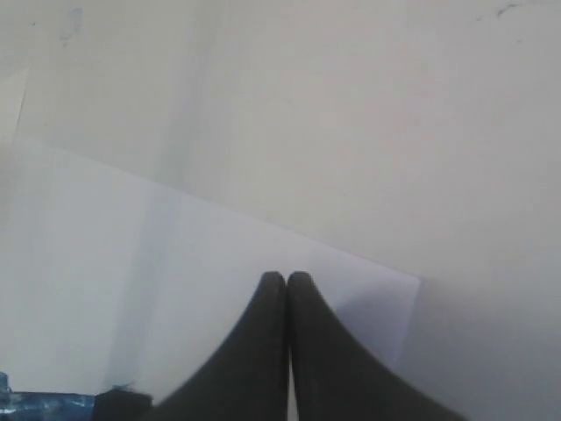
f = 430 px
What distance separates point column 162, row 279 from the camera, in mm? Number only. 152
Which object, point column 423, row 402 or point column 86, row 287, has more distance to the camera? point column 86, row 287
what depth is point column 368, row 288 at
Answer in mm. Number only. 122
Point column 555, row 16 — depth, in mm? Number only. 121
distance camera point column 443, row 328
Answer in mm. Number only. 112
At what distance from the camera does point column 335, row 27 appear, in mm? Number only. 150
